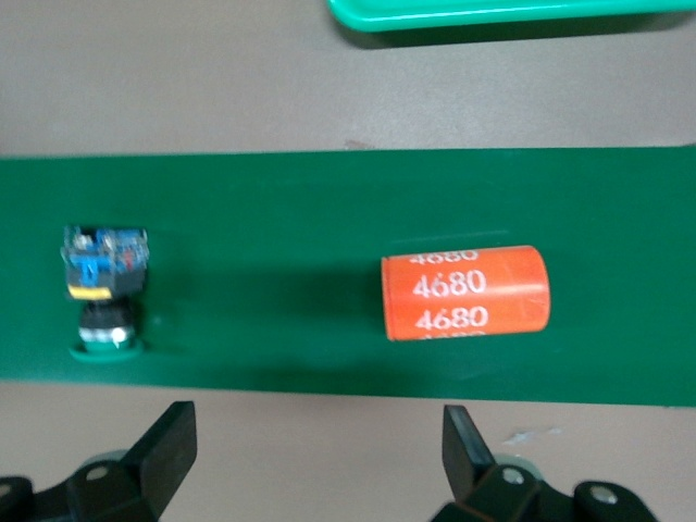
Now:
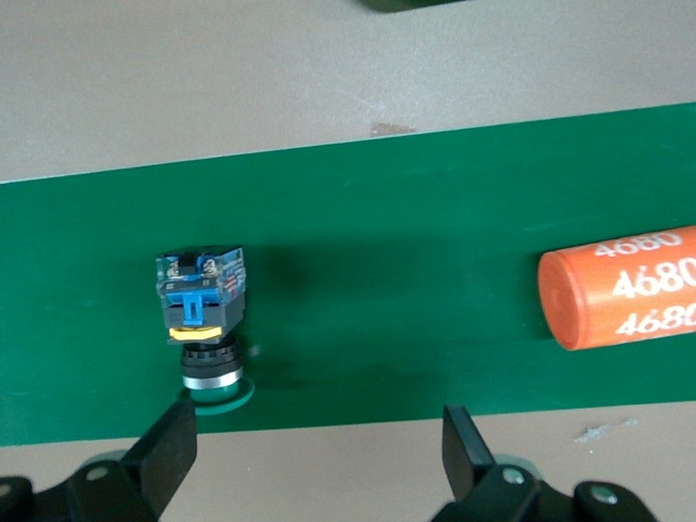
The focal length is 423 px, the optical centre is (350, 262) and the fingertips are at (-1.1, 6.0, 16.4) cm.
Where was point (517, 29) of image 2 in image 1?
[474, 73]
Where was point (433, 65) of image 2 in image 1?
[401, 96]
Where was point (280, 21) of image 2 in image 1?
[277, 47]
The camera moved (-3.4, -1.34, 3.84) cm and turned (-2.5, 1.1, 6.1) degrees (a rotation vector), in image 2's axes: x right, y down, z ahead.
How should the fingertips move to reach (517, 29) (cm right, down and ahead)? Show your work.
In image 1: (474, 73)
Lens distortion: small
With the camera's turn undone = (474, 73) rotated by (2.5, -1.1, -6.1) degrees = (446, 39)
Disparity in x = 446 - 517 = -71 px
Pixels from centre = 446 - 350 = 96 px
Depth = (focal length * move right - pixels from centre * move ahead) / disparity = (423 * (-3.4) - 96 * 3.84) / (-71) = (-1438.2 - 368.64) / (-71) = -1806.84 / (-71) = 25.4 cm
Right of the camera ≈ 10.2 cm
Down from the camera ≈ -14.2 cm
Offset = (right, down, depth) - fingertips = (10.2, -14.2, 25.4) - (-1.1, 6.0, 16.4) = (11.3, -20.2, 9.0) cm
Between the fingers? no
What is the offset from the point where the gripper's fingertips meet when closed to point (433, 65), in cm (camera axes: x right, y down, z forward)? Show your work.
In image 1: (401, 96)
Lens distortion: small
With the camera's turn undone = (401, 96) rotated by (2.5, -1.1, -6.1) degrees = (374, 70)
Disparity in x = 374 - 433 = -59 px
Pixels from centre = 374 - 350 = 24 px
Depth = (focal length * move right - pixels from centre * move ahead) / disparity = (423 * (-3.4) - 24 * 3.84) / (-59) = (-1438.2 - 92.16) / (-59) = -1530.36 / (-59) = 25.9 cm
Right of the camera = (x - centre x) * depth / focal length = (433 - 350) * 25.9 / 423 = 5.1 cm
Down from the camera = (y - centre y) * depth / focal length = (65 - 262) * 25.9 / 423 = -12.1 cm
Offset = (right, down, depth) - fingertips = (5.1, -12.1, 25.9) - (-1.1, 6.0, 16.4) = (6.2, -18.1, 9.5) cm
Between the fingers? no
